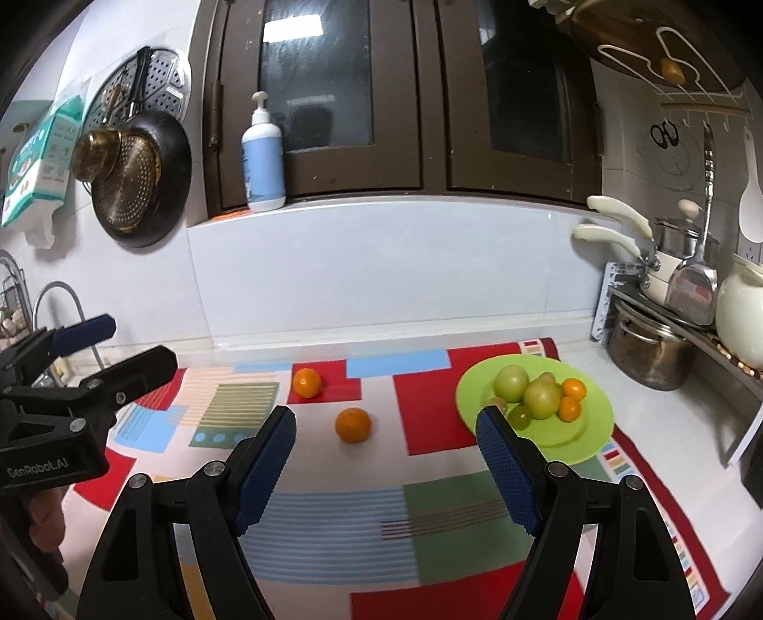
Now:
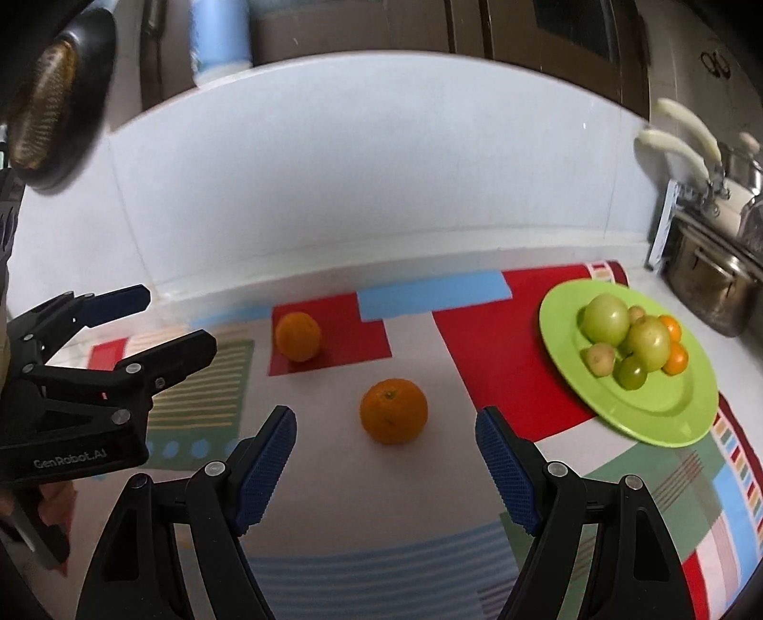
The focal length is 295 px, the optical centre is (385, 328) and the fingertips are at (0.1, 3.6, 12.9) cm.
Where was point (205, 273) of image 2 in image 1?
[250, 335]
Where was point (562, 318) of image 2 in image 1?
[482, 381]
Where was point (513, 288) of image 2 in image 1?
[452, 361]
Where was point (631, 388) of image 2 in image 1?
[518, 429]
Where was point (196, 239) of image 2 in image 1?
[246, 313]
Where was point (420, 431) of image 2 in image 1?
[365, 437]
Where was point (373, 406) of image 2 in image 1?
[341, 419]
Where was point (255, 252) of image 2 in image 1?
[285, 327]
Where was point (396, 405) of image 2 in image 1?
[352, 419]
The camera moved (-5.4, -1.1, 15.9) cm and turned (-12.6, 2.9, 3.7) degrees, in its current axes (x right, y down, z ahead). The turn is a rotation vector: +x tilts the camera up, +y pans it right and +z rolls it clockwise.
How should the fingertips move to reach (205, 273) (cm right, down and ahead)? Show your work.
Match in image 1: (250, 335)
Lens distortion: too large to triangulate
Depth by eye ≈ 26.7 cm
Right of the camera ≈ -19.2 cm
Down from the camera ≈ -5.9 cm
Offset = (right, down, depth) - fingertips = (-19.2, -5.9, 26.7) - (0.1, 3.6, 12.9) = (-19.3, -9.5, 13.8) cm
Between the fingers? no
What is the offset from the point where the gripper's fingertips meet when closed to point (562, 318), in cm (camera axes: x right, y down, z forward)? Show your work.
Match in image 1: (482, 381)
Lens distortion: too large to triangulate
Depth by eye ≈ 24.0 cm
Right of the camera ≈ 16.6 cm
Down from the camera ≈ -0.9 cm
Offset = (right, down, depth) - fingertips = (16.6, -0.9, 24.0) - (0.1, 3.6, 12.9) = (16.5, -4.5, 11.1) cm
Between the fingers? no
